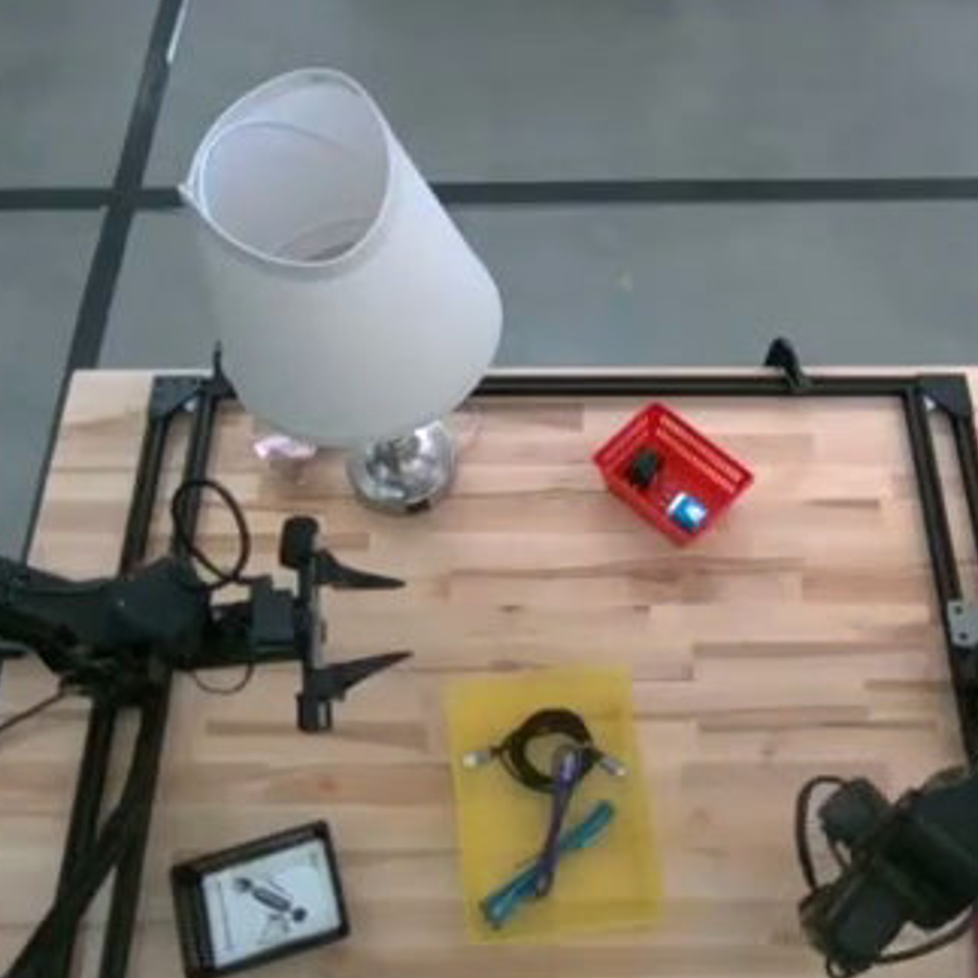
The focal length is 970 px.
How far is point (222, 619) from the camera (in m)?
0.818
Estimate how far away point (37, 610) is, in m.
0.791
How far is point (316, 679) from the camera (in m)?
0.813
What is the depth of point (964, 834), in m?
0.664
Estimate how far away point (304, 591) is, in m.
0.845
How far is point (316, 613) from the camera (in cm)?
84.3
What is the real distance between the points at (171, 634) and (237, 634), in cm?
6.8
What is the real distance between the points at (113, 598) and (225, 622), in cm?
9.6
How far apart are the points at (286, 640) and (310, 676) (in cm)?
6.1
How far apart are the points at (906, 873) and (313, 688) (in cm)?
48.3
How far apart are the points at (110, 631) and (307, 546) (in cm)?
17.9
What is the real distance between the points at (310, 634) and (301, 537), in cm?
8.4
